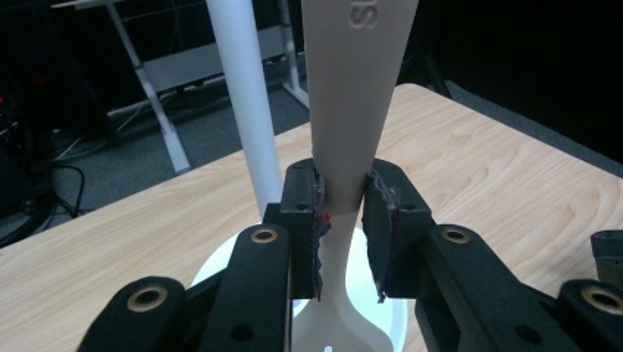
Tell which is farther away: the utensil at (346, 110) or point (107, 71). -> Point (107, 71).
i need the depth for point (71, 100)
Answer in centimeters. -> 146 centimeters.
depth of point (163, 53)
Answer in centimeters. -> 145 centimeters.
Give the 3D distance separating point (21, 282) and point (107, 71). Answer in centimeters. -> 158 centimeters.
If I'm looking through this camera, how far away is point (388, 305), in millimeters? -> 284 millimeters.
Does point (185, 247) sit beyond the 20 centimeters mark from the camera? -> Yes.
